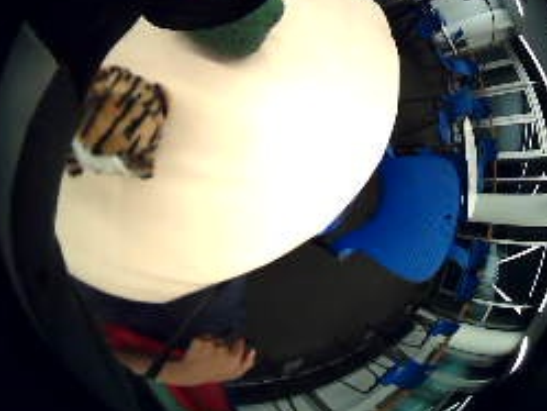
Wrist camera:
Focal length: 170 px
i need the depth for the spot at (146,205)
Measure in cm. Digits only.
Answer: 16.9
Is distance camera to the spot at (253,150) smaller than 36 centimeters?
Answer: yes
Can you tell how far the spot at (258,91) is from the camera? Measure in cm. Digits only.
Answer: 19.1
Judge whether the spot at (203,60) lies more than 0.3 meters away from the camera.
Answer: no
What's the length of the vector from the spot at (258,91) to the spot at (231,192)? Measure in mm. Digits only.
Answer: 140
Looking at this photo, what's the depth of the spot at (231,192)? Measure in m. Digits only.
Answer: 0.202
